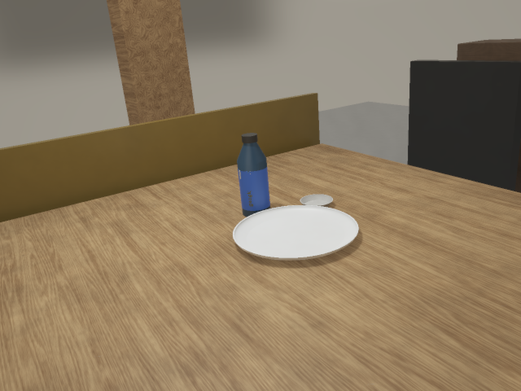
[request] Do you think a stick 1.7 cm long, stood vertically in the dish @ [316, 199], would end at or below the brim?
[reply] no
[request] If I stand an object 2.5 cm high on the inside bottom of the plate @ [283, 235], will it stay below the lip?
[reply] no
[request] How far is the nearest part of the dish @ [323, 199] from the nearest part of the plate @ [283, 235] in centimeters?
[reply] approximately 0.5 cm
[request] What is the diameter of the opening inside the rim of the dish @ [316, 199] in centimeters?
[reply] approximately 6.3 cm
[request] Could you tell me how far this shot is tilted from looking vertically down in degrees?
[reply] approximately 70°
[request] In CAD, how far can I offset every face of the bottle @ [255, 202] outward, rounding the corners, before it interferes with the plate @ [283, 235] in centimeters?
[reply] approximately 0.8 cm
